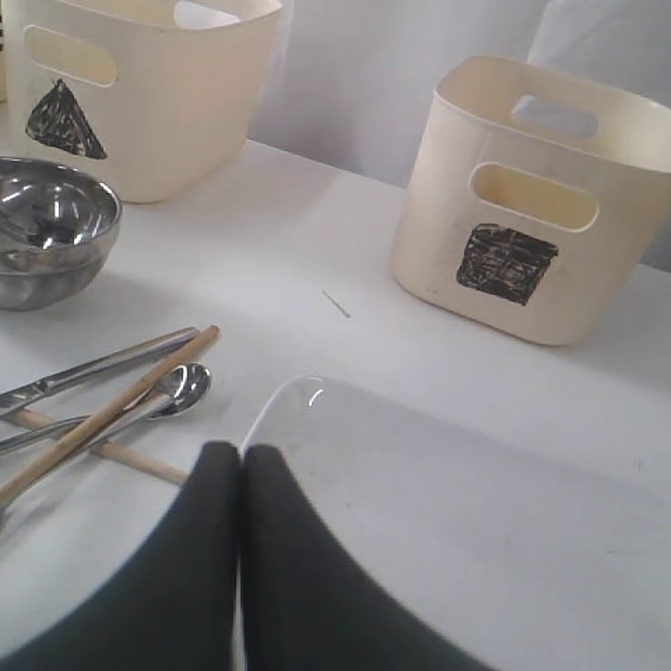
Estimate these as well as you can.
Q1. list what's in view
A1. Cream bins with black marks, a metal bowl, metal utensils, wooden sticks, a white tray and the dark gripper.

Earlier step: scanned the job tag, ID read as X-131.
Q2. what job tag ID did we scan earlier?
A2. X-131

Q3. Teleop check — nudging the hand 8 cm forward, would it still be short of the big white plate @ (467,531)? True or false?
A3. True

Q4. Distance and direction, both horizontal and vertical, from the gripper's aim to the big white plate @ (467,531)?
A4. Right by 11.3 cm, down by 15.2 cm

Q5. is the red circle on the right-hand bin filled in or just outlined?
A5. It's not a red circle, the mark on that bin is a scribbled-in black square.

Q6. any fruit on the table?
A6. no, none visible

